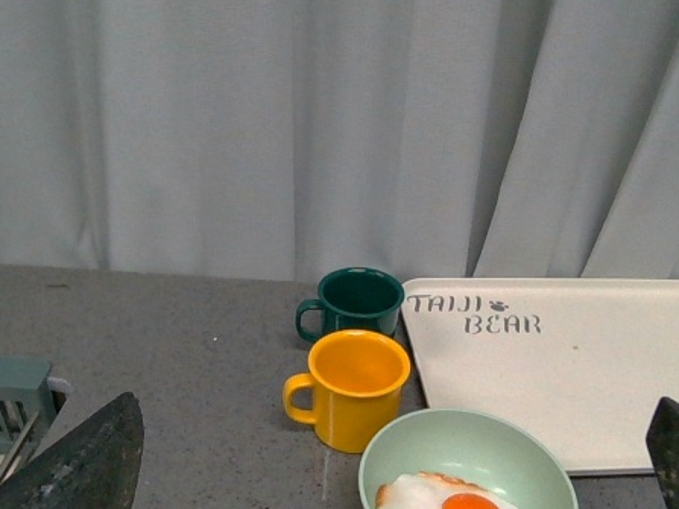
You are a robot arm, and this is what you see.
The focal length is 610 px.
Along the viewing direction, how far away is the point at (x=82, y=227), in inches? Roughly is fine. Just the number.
26
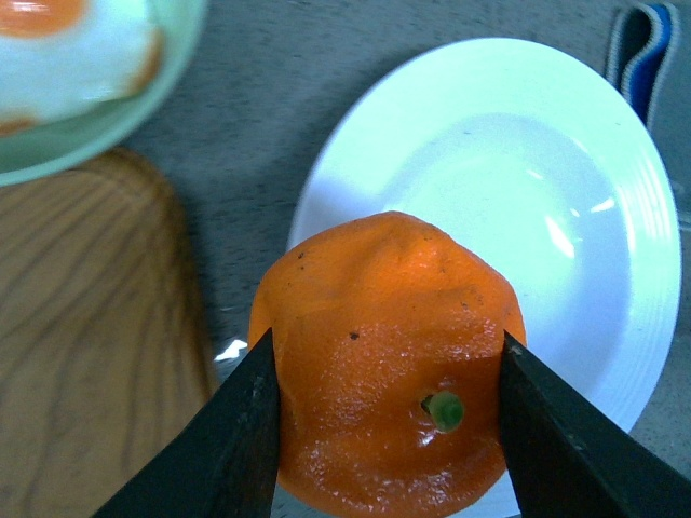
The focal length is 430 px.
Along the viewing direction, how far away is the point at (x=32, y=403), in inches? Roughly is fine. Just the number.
6
